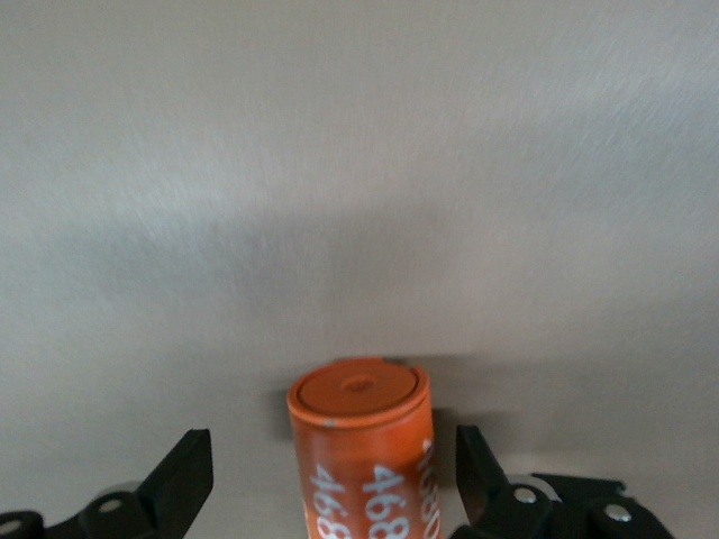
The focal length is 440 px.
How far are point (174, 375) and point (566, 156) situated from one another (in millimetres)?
161

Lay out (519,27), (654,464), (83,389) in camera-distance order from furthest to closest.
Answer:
(83,389), (654,464), (519,27)

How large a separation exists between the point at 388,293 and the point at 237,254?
0.056 meters

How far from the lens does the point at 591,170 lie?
0.439ft

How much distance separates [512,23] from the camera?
0.129 meters

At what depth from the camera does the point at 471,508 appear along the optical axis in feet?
0.422

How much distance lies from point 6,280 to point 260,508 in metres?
0.137

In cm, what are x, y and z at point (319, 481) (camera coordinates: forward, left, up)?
(12.7, 1.3, -6.1)

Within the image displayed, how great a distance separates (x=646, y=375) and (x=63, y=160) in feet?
0.718

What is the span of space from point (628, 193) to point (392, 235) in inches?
2.93

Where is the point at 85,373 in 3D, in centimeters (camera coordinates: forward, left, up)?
(17.6, 11.3, -4.0)

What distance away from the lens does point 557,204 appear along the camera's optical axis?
13.7 cm

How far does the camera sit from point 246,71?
14.3cm

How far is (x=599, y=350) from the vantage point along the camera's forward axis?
0.474ft

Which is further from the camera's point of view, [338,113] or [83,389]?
[83,389]

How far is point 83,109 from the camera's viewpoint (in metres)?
0.154

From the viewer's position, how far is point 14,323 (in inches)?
6.94

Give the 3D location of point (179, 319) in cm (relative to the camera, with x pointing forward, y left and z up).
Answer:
(16.5, 7.0, -1.7)

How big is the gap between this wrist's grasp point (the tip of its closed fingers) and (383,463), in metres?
0.046

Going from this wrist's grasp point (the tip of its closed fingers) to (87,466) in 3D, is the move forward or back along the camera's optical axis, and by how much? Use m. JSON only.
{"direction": "forward", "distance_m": 0.021}

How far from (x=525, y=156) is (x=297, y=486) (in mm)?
149

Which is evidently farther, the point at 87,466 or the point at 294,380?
the point at 87,466

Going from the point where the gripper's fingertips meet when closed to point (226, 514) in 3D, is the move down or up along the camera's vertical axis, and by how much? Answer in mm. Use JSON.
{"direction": "down", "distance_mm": 38}

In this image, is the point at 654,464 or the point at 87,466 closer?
the point at 654,464

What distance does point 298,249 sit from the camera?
153mm

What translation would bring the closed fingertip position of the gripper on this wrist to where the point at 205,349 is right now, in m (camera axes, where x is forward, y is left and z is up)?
(0.002, 0.050, 0.033)

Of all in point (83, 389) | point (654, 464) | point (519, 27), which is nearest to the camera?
point (519, 27)
